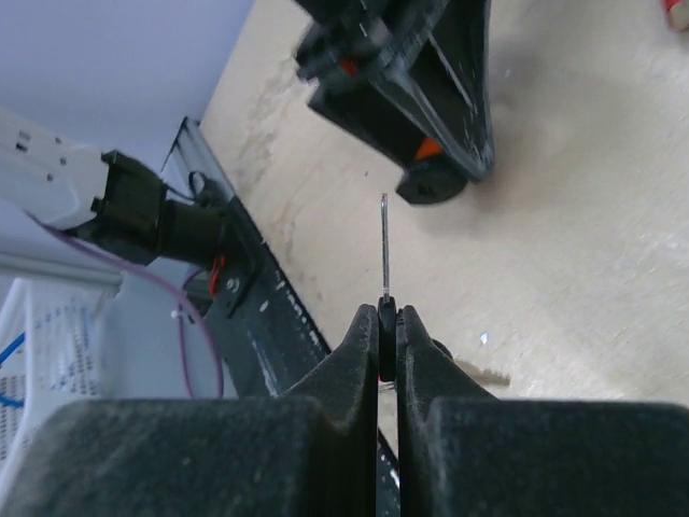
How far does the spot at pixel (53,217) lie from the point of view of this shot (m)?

0.414 m

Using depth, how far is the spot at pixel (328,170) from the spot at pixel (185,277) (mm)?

271 mm

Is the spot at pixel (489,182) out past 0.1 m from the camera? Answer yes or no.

yes

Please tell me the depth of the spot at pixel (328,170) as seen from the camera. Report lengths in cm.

41.5 cm

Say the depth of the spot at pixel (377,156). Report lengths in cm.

36.8 cm

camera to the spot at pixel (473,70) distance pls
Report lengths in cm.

22.0 cm

